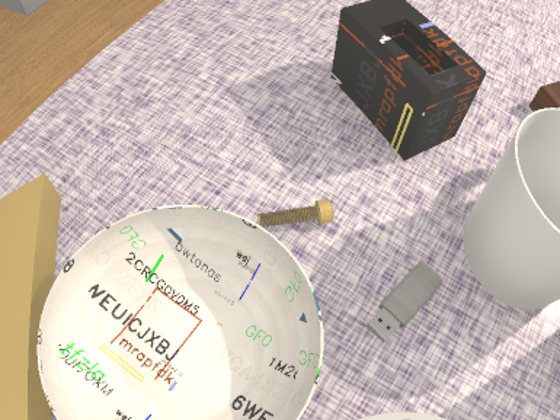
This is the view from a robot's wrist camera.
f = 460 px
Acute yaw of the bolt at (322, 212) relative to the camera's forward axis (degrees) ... 76
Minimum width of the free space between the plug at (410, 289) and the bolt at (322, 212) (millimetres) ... 47
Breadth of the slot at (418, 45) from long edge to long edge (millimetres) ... 22
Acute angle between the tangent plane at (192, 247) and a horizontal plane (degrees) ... 40
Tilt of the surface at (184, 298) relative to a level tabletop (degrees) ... 0
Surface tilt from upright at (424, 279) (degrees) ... 90
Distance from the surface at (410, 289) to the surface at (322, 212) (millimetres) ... 59
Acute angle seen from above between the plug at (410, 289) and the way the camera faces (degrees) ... 42
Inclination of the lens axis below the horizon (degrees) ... 60
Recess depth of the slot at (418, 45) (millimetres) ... 15
